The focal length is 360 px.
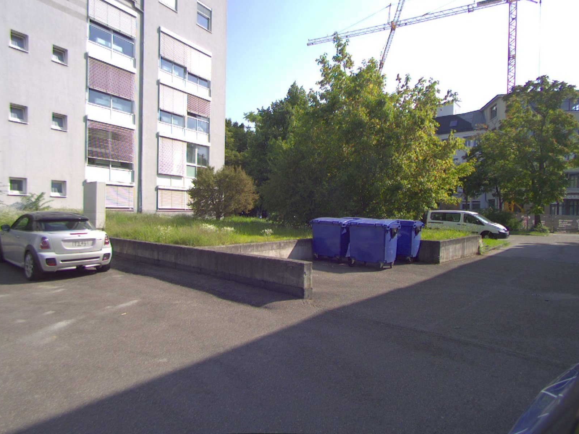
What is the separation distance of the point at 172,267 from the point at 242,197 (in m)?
11.7

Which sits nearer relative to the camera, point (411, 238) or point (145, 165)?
point (411, 238)

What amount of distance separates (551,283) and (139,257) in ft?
32.9

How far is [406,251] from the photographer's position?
11.4 m

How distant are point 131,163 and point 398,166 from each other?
14.2 m

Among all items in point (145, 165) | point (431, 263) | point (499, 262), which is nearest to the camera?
point (431, 263)

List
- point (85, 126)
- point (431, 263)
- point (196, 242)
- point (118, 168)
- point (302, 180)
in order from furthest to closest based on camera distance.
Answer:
point (118, 168), point (85, 126), point (302, 180), point (431, 263), point (196, 242)

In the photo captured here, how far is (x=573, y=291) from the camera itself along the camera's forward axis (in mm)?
8022

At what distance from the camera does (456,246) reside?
12.8 m

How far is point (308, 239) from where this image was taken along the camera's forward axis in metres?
11.3

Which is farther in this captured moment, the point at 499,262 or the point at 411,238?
the point at 499,262

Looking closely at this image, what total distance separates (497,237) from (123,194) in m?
22.3

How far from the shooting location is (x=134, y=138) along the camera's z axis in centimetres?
1964

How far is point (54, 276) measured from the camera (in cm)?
745

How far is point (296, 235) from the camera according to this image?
12.1 meters

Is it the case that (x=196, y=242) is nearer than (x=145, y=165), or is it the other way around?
(x=196, y=242)

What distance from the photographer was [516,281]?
29.4ft

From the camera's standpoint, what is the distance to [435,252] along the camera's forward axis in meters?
11.8

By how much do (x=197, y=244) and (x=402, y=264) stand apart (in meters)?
6.00

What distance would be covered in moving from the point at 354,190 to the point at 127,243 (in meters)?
10.8

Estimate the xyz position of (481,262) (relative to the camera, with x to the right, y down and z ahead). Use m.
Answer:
(6.06, 1.39, 11.87)

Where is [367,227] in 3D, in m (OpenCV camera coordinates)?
(2.16, 0.28, 10.18)

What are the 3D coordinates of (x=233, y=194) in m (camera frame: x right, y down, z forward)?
(-3.10, -1.18, 19.71)
